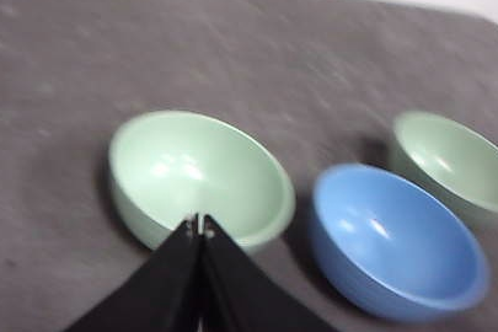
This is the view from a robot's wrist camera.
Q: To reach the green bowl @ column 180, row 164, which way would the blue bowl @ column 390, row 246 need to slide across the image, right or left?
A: Left
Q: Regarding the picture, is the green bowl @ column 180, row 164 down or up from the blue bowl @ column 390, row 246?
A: Up
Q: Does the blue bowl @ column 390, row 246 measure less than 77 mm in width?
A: No
